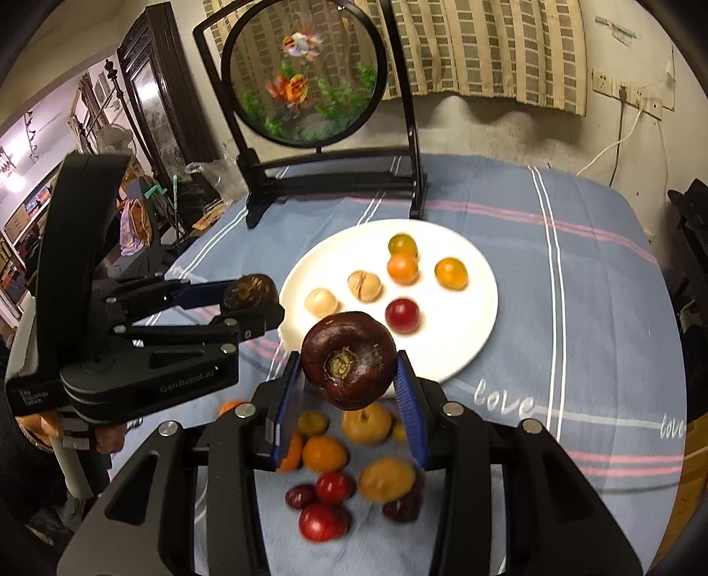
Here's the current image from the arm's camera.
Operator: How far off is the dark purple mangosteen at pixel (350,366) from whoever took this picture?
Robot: The camera is 4.2 in from the dark purple mangosteen at pixel (350,366).
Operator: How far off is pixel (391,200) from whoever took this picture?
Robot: The camera is 18.9 in from pixel (391,200).
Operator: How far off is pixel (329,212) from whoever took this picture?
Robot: The camera is 19.3 in from pixel (329,212).
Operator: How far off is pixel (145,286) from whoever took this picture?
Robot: The camera is 5.7 in from pixel (145,286).
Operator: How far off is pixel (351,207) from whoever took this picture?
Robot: The camera is 19.2 in from pixel (351,207).
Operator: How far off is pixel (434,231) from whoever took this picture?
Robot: The camera is 13.9 in from pixel (434,231).
